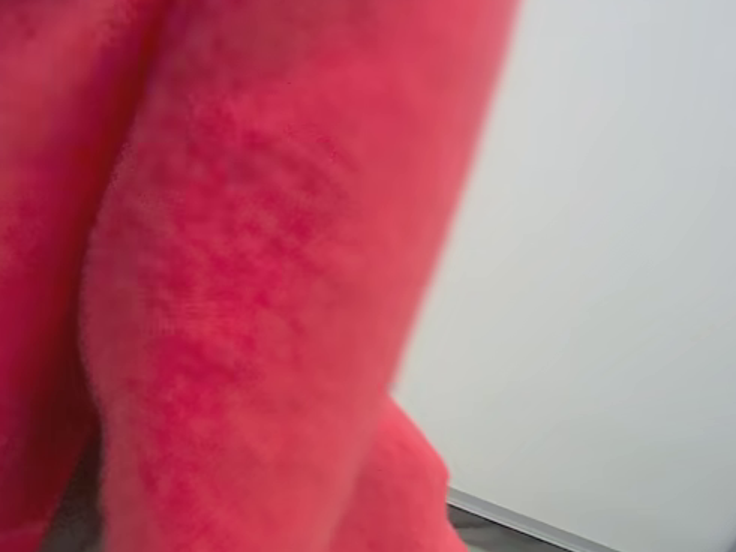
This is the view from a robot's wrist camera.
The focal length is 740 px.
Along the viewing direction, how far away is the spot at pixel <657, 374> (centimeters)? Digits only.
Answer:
65.8
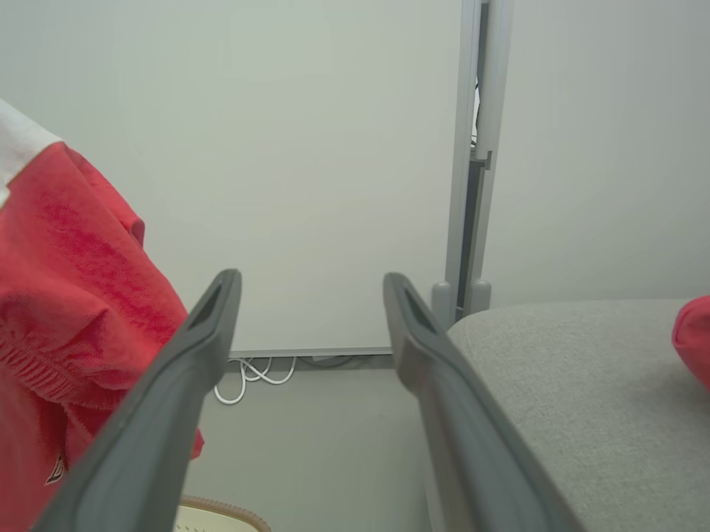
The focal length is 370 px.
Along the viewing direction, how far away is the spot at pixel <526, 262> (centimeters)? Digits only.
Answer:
77.5
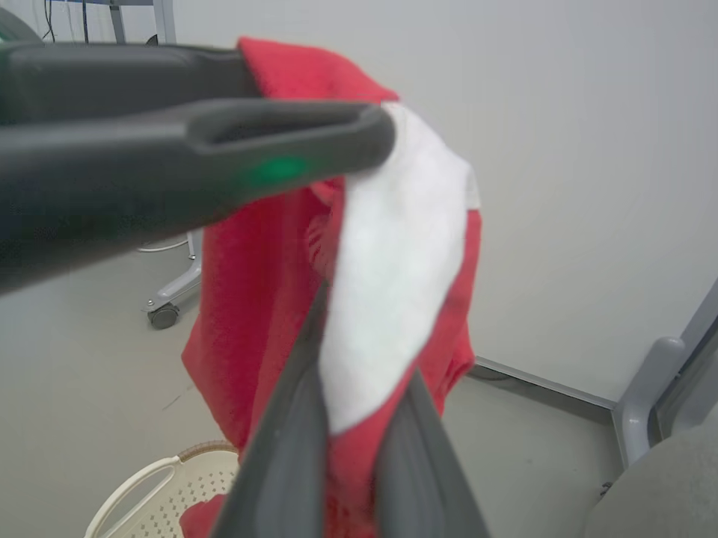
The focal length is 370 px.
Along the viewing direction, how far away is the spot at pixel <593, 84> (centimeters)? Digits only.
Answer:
46.8
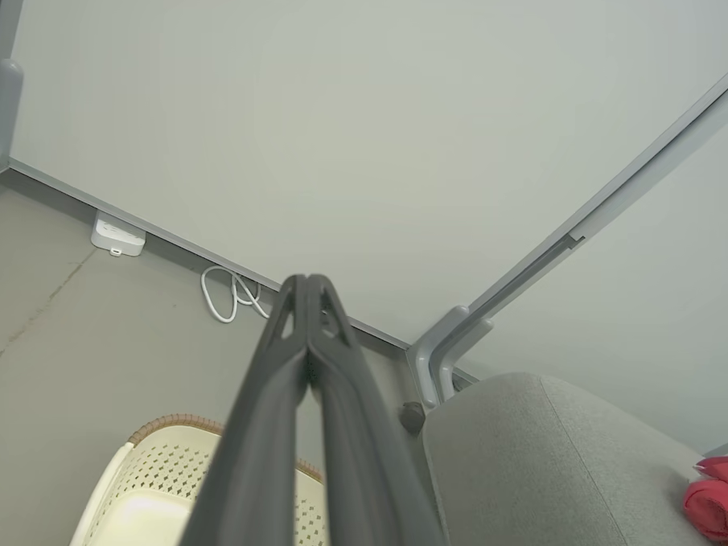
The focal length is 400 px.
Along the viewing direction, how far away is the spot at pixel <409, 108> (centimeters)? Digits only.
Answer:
64.6
